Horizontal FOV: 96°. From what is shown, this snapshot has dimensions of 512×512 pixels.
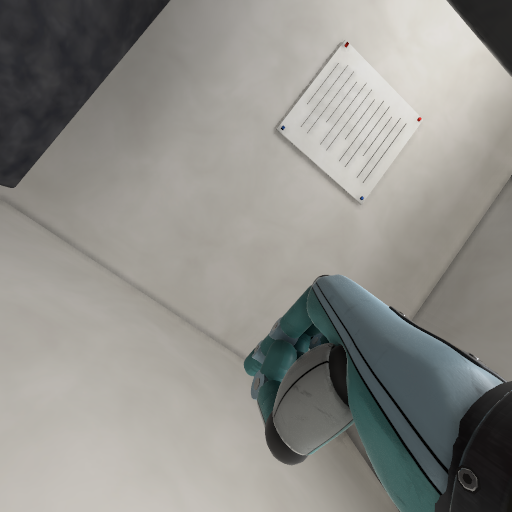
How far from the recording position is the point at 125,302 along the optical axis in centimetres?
113.8

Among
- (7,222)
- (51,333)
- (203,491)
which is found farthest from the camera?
(7,222)

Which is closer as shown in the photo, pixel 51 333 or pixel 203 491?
pixel 203 491

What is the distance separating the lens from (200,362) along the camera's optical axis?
110.4cm

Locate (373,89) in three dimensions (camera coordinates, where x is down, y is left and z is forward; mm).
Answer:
(-1104, -779, 1514)

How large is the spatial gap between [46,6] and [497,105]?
8.596 ft

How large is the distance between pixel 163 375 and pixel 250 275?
0.77 meters

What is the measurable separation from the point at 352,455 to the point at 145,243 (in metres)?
1.72

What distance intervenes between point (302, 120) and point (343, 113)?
28.3 cm

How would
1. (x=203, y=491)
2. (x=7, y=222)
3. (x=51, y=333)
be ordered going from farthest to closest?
(x=7, y=222)
(x=51, y=333)
(x=203, y=491)

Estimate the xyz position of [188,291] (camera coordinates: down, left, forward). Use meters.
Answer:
(0.221, 0.420, 1.420)

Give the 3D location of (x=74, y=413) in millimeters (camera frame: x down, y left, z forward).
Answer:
(365, 420, 529)

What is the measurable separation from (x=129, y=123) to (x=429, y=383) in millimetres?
1678

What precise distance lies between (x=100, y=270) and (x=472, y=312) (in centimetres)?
219.1

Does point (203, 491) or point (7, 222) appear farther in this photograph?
point (7, 222)

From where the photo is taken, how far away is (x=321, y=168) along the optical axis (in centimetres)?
148.8

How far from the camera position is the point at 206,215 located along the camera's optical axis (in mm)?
1412

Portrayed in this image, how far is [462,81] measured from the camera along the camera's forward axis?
164.3 centimetres

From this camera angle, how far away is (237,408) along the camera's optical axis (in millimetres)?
970

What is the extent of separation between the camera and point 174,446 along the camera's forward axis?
0.62 meters

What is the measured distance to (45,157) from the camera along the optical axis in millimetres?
1260

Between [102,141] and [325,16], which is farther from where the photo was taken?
[325,16]

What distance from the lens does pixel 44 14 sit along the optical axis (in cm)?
33.3
